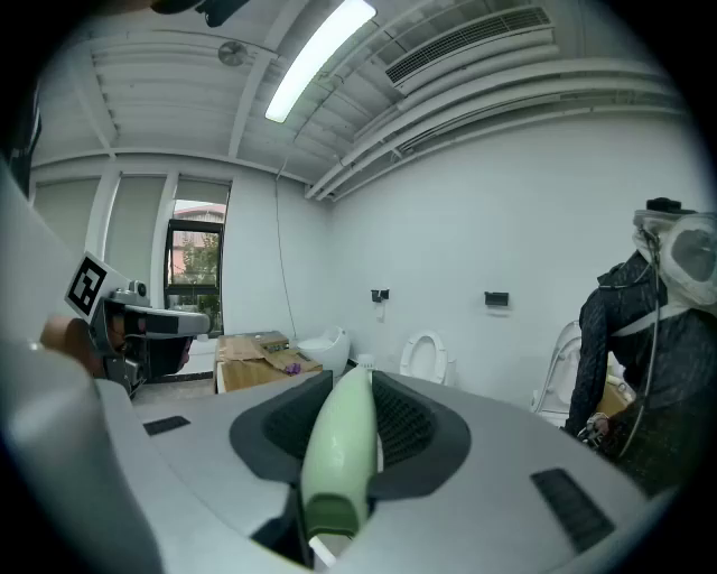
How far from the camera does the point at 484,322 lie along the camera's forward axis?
1146 millimetres

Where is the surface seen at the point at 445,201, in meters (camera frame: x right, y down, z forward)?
(0.842, -0.821, 1.362)

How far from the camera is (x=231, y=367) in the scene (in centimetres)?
90.0

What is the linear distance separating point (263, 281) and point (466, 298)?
2289 millimetres

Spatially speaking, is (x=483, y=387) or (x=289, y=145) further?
(x=289, y=145)

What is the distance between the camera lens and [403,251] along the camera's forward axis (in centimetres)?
171.7

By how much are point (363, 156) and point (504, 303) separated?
2.01 m

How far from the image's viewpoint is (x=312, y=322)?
2.53 m

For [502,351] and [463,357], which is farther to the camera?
[463,357]

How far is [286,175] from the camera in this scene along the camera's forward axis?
2009 mm

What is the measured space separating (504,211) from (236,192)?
2.90 meters

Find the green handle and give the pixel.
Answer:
(342, 443)

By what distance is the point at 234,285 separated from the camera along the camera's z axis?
183.9 centimetres

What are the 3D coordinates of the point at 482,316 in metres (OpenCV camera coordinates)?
(1.020, 0.217, 1.161)

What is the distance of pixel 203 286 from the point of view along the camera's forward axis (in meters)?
1.74

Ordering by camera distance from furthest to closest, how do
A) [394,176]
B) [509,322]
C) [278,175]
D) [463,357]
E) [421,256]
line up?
[278,175]
[394,176]
[421,256]
[463,357]
[509,322]

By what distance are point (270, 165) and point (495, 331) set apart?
10.020 feet

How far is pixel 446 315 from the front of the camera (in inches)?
54.72
